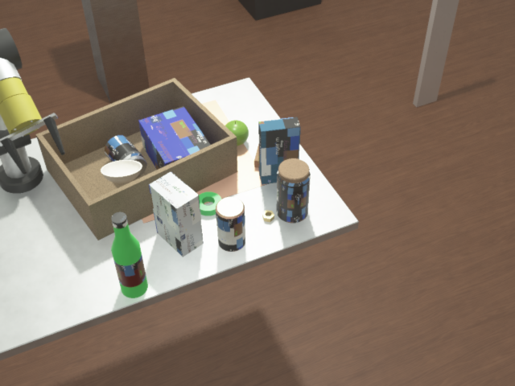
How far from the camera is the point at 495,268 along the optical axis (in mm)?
2610

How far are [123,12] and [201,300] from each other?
1333 mm

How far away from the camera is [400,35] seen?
12.155ft

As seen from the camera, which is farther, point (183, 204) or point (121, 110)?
point (121, 110)

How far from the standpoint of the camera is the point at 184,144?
173.8 cm

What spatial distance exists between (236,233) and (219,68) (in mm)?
2072

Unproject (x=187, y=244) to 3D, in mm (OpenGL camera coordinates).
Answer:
(-161, -117, -1591)

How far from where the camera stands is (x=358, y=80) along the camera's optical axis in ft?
11.256

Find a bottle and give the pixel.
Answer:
(128,259)

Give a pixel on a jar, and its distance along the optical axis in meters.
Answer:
(124, 151), 1.754 meters

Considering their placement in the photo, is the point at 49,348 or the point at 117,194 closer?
the point at 117,194

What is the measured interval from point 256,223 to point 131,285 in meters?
0.349

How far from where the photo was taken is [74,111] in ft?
10.766

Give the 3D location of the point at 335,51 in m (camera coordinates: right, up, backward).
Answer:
(0.403, 0.737, -3.611)

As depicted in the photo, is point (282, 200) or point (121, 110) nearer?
point (282, 200)

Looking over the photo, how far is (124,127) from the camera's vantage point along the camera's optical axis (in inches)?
73.74

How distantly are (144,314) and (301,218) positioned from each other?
1.027 meters

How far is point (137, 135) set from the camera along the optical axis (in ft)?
6.244

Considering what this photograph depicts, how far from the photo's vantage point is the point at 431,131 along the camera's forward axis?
3.161 m
